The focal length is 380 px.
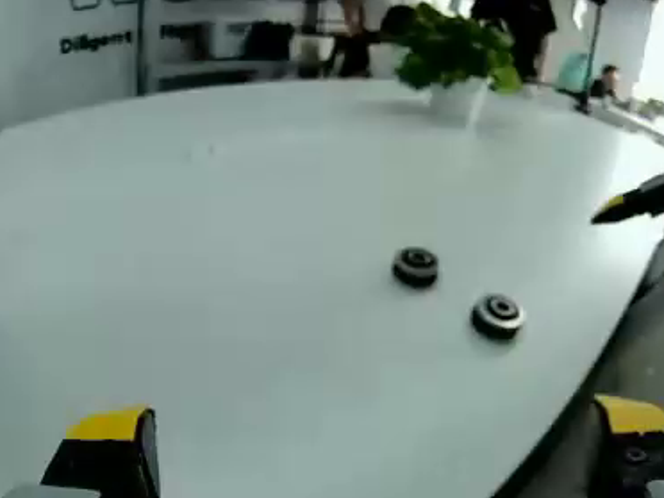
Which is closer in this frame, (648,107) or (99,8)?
(99,8)

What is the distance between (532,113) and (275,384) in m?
1.417

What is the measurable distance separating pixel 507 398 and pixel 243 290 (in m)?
0.222

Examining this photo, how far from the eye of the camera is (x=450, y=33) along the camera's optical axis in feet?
2.559

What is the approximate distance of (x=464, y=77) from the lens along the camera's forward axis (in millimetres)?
805

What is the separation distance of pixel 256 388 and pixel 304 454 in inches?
2.21

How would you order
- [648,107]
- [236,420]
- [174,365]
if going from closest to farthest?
[236,420]
[174,365]
[648,107]

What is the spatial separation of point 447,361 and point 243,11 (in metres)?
2.799

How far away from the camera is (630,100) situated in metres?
2.909

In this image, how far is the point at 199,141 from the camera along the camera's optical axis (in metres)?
0.622

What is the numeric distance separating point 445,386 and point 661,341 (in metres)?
0.226

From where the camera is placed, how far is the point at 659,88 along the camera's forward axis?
3.076 m

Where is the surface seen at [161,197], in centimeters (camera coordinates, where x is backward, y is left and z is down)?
(-44.0, 21.5, -6.3)

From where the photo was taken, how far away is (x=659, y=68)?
2986 mm

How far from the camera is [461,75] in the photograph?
80.1cm

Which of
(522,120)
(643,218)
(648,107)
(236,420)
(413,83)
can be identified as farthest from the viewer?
(648,107)

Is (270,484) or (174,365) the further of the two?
(174,365)

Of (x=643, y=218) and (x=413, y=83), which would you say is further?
(x=413, y=83)

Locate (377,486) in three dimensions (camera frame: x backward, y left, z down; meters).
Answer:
(-0.179, -0.022, 0.131)

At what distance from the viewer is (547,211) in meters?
0.492

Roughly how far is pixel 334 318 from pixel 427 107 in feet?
2.916

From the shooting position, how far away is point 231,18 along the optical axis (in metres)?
2.002

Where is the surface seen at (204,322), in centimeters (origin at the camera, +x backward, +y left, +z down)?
(-27.6, 9.8, 5.6)
